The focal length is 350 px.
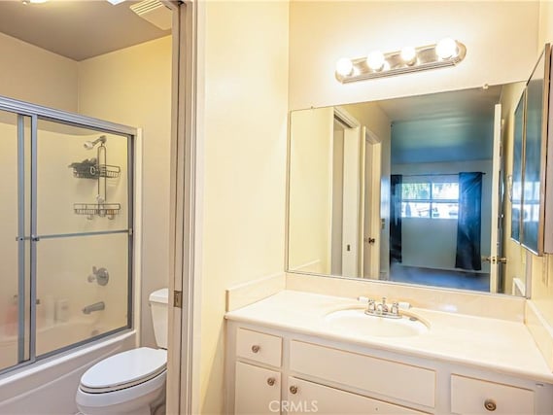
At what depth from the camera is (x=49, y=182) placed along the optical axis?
8.05 feet

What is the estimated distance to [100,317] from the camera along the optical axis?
272 cm

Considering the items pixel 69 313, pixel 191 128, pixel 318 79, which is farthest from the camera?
pixel 69 313

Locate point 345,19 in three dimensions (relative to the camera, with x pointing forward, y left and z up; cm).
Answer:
(193, -38, 104)

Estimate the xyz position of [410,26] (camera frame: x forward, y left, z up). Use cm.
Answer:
(177, -68, 92)

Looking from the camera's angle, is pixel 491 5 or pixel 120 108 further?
pixel 120 108

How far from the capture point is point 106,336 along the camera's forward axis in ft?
8.71

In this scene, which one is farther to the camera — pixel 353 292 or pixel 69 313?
pixel 69 313

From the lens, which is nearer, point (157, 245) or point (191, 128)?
point (191, 128)

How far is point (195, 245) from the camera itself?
1414 millimetres

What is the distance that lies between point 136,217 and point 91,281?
605 millimetres

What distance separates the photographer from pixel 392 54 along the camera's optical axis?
179cm

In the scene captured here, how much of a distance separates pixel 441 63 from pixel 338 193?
84 centimetres

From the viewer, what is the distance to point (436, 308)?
1683 mm

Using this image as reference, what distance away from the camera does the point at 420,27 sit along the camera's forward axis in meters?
1.75

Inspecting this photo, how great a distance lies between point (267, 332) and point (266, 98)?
120 centimetres

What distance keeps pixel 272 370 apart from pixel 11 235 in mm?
1937

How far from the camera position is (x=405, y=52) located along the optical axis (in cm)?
173

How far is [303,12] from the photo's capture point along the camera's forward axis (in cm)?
205

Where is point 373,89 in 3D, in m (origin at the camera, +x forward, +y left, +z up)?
(1.88, -0.52, 0.63)

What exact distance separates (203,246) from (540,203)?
1218 millimetres

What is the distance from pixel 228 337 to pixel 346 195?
1.01 meters

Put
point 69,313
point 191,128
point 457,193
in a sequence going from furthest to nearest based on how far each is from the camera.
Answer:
point 69,313 → point 457,193 → point 191,128
